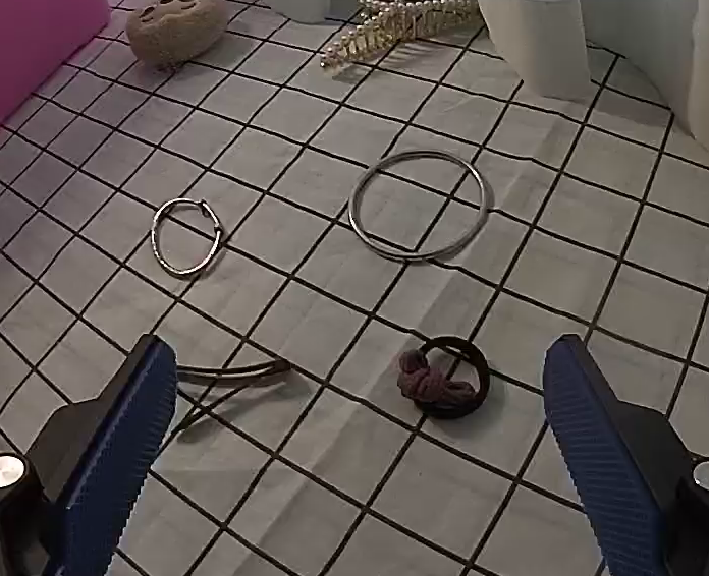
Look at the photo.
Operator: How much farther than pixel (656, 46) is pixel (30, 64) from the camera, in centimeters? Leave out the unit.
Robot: 11
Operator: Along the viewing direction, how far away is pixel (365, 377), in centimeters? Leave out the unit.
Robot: 27
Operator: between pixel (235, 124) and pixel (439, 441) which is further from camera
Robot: pixel (235, 124)
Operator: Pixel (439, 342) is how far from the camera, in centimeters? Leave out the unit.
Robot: 26
